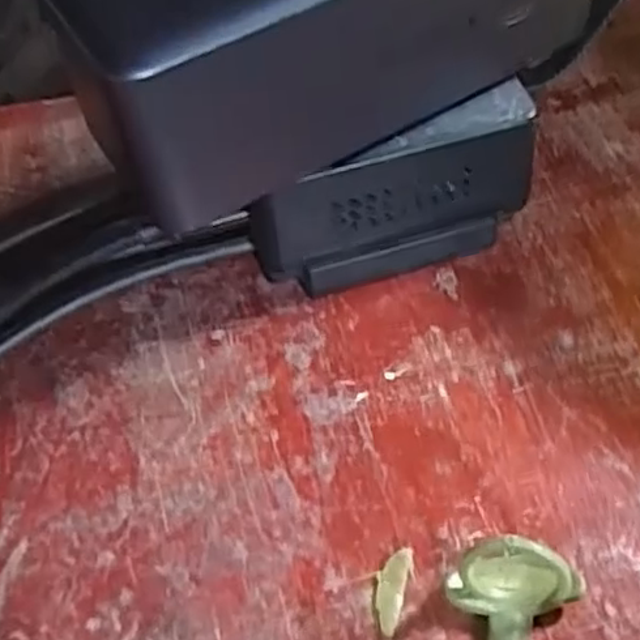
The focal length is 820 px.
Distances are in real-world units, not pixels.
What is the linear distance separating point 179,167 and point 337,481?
0.085m

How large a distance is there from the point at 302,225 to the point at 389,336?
4.1 centimetres

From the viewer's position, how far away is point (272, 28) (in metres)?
0.156

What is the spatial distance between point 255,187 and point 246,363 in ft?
0.185

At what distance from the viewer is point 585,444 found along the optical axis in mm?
204

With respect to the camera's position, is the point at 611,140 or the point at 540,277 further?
the point at 611,140

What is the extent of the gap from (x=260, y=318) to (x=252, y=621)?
83 mm

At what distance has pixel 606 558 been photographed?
0.188 m

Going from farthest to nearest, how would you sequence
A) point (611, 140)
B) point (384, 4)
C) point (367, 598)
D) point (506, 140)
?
point (611, 140) > point (506, 140) > point (367, 598) > point (384, 4)

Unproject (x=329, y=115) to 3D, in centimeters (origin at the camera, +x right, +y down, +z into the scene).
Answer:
(0.2, -4.6, 18.3)

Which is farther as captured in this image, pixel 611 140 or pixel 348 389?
pixel 611 140

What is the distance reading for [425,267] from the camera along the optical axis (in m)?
0.239

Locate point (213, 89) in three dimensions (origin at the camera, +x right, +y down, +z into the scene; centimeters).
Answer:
(-2.1, -4.5, 15.9)

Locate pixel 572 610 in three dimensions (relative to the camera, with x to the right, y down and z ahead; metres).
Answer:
(0.055, 0.063, 0.182)

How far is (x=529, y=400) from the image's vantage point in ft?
0.696

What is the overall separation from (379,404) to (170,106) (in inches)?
3.80

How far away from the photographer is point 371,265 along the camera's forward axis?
23.2 centimetres

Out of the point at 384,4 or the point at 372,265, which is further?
the point at 372,265

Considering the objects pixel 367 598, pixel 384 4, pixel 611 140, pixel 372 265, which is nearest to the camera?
pixel 384 4

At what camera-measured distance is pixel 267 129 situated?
177mm

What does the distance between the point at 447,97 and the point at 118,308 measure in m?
0.113

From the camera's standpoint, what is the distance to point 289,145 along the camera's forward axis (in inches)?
7.25

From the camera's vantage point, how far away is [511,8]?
191 millimetres
